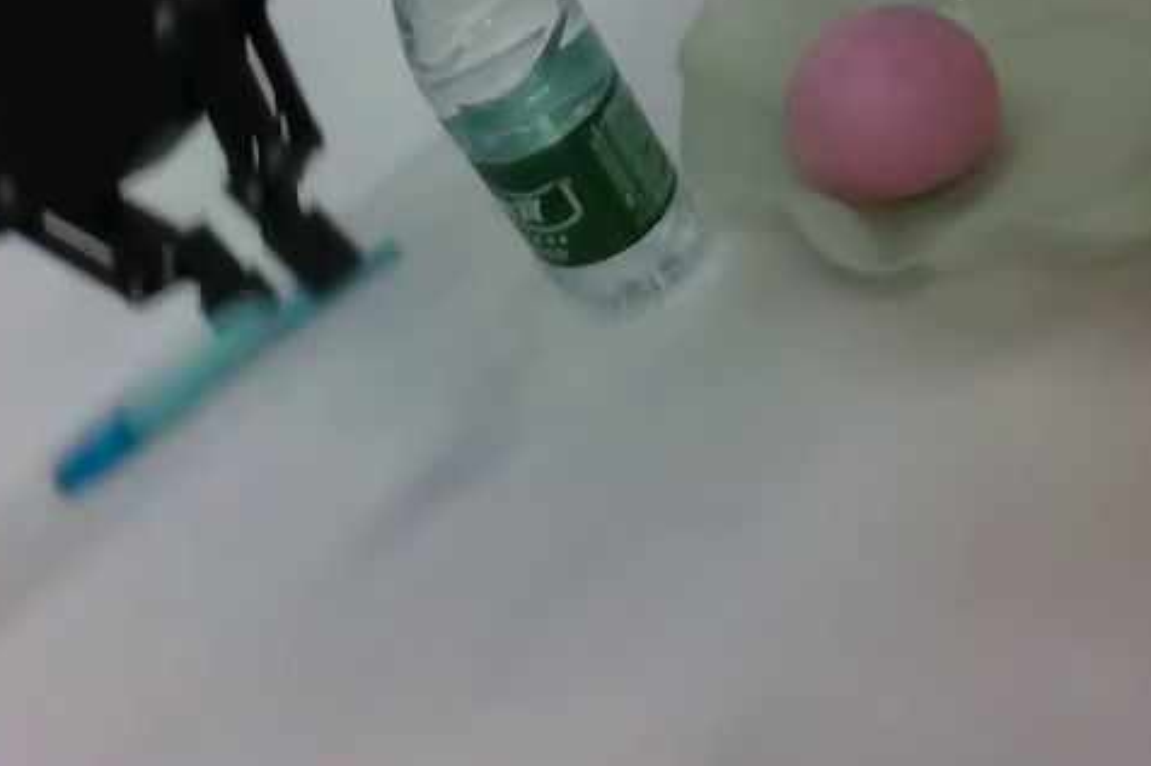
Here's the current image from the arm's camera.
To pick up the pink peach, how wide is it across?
Width-wise, the pink peach comes in at 2.5 inches.
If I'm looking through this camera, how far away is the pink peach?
Relative to the camera, the pink peach sits at a depth of 17.5 inches.
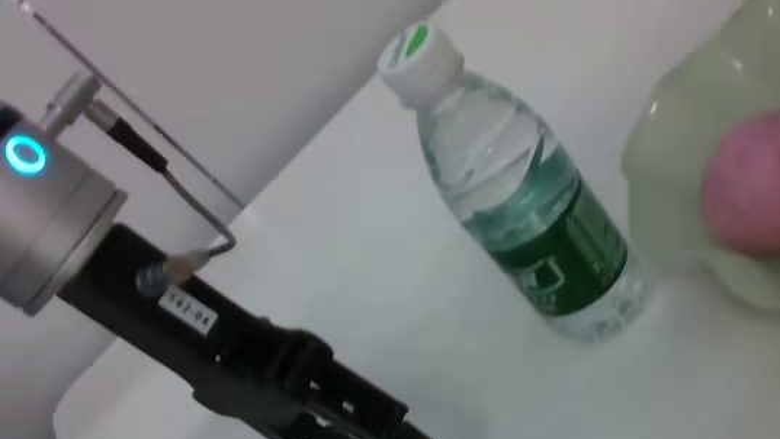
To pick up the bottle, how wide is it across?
Width-wise, the bottle comes in at 2.3 inches.
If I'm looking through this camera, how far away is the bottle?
Relative to the camera, the bottle sits at a depth of 15.4 inches.
